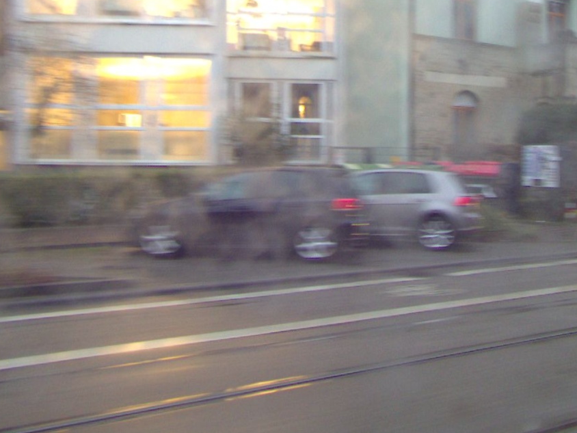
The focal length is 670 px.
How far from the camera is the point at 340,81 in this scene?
2394 cm

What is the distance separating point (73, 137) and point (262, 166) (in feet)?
17.3

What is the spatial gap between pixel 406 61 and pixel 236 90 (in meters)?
6.15

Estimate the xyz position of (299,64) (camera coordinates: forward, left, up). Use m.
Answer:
(23.78, -0.39, 5.22)

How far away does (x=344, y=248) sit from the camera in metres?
12.0

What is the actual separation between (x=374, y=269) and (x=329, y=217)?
1.02 metres

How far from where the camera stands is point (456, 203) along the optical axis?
12.1 meters

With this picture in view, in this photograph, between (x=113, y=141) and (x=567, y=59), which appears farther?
(x=567, y=59)

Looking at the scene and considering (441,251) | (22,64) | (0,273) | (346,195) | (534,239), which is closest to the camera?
(0,273)

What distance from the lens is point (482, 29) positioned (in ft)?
75.8

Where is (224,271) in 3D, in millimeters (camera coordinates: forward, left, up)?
(9398, 889, -721)

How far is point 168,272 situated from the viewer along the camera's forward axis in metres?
9.27

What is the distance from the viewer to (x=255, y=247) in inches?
473

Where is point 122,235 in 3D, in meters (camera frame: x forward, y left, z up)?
(13.24, 3.27, -0.35)

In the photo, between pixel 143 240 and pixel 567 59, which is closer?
pixel 143 240

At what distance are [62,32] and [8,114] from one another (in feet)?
8.39

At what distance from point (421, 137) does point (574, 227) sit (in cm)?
773

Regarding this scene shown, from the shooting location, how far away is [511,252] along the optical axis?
1176 cm

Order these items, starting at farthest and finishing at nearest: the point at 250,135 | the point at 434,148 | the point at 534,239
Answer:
the point at 434,148, the point at 250,135, the point at 534,239

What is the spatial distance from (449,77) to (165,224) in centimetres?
1447

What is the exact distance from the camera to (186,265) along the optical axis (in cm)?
993

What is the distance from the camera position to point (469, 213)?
475 inches

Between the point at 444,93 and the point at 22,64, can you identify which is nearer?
the point at 22,64
